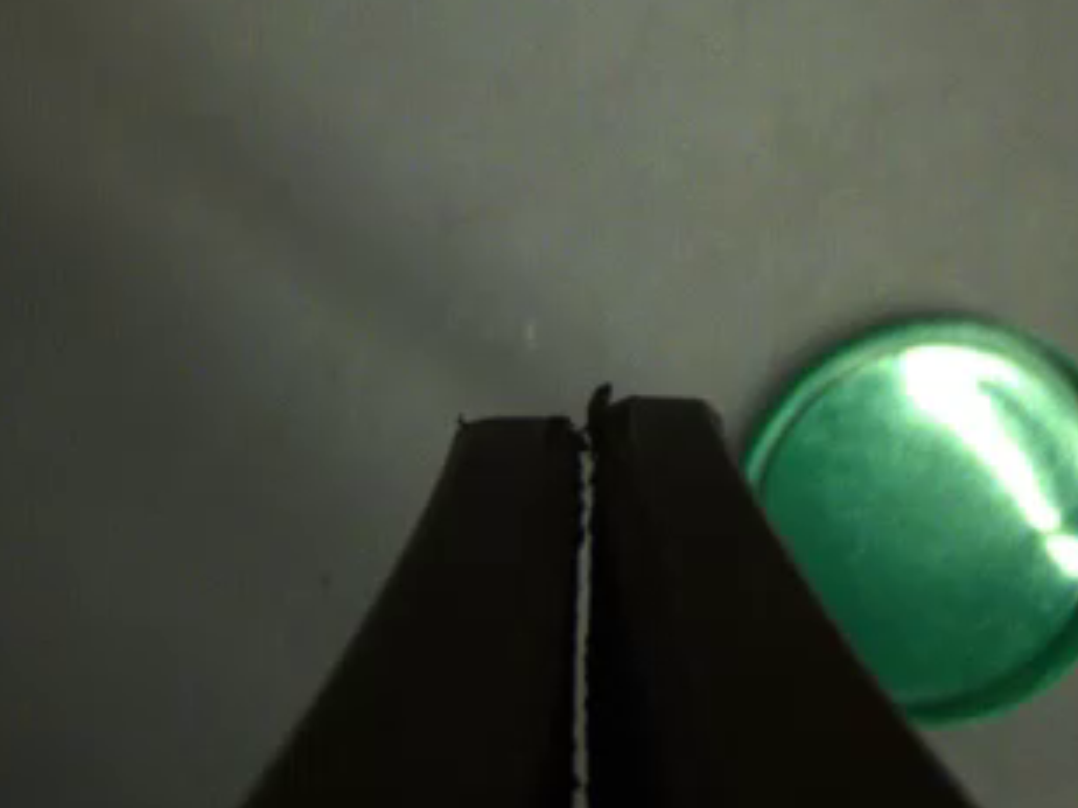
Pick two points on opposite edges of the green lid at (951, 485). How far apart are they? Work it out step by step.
Actual span ~ 6.1 cm
Opposite edges: (854, 344), (1074, 661)
Span in pixels = sqrt((1074 - 854)**2 + (661 - 344)**2) = 386 px
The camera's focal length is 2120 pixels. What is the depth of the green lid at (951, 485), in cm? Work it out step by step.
Depth = focal length * actual span / span in pixels = 2120 * 6.1 / 386 = 33.5 cm
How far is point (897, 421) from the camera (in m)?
0.33
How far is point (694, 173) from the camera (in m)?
0.32
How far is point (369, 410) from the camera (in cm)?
32.2
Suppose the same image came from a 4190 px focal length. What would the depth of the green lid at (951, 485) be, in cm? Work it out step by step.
Depth = focal length * actual span / span in pixels = 4190 * 6.1 / 386 = 66.2 cm
